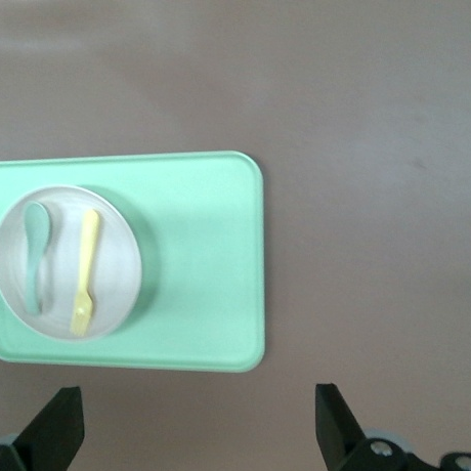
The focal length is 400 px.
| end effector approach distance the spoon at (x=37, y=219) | 34.3 centimetres |
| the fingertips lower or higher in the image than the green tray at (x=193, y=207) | lower |
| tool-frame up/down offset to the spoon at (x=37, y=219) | up 5.6 centimetres |
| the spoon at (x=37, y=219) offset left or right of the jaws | left 22.3 centimetres |
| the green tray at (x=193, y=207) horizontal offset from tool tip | left 2.5 centimetres |
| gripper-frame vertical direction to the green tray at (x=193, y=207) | up |
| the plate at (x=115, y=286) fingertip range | 36.1 centimetres |
